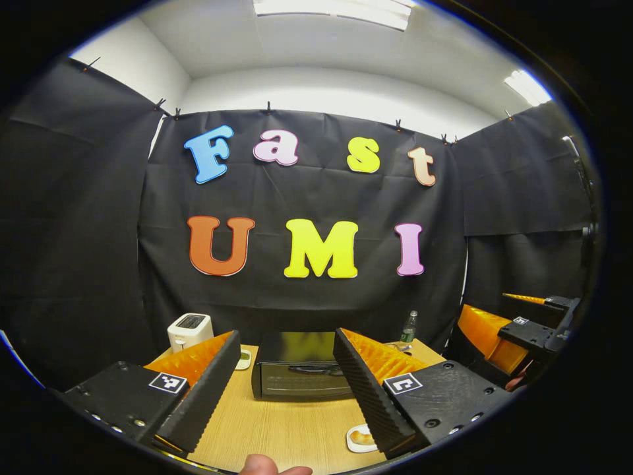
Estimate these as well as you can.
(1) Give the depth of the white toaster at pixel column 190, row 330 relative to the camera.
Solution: 55.6 centimeters.
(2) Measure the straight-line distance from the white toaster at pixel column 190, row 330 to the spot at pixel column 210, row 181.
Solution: 77.1 centimeters.
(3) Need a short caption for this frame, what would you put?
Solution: Gripper over a wooden tabletop
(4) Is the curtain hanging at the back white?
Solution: No, the curtain at the back is black.
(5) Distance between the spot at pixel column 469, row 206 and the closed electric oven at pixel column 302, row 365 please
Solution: 125.2 centimeters.
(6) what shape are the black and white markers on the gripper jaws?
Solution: They're flat and square, looking slanted from this angle.
